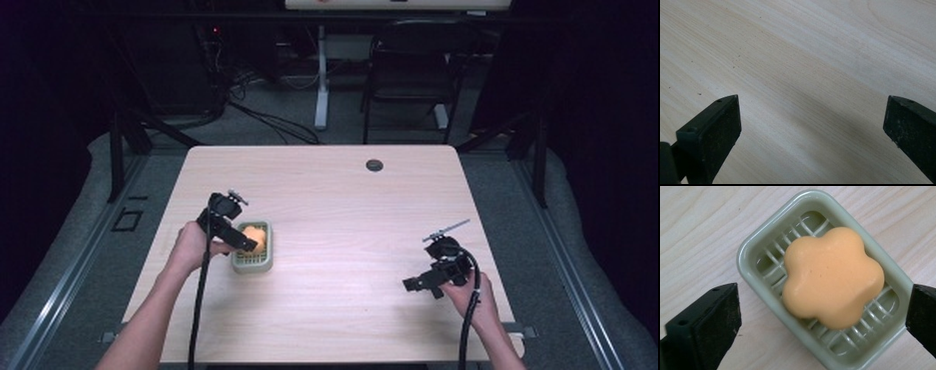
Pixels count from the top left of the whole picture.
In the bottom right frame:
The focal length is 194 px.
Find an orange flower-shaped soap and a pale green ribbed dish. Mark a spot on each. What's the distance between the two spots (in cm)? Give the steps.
Orange flower-shaped soap: at (832, 277), depth ≈ 12.0 cm
Pale green ribbed dish: at (755, 243), depth ≈ 13.3 cm
Difference across the image ≈ 5.7 cm
Depth difference = 13.3 − 12.0 = 1.3 cm
Distance = √(difference across the image² + depth difference²) = √(5.7² + 1.3²) = 5.8 cm
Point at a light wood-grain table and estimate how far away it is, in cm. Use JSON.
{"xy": [675, 226], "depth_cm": 16.6}
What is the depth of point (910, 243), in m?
0.168
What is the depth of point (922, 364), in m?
0.164
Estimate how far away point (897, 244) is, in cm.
16.8
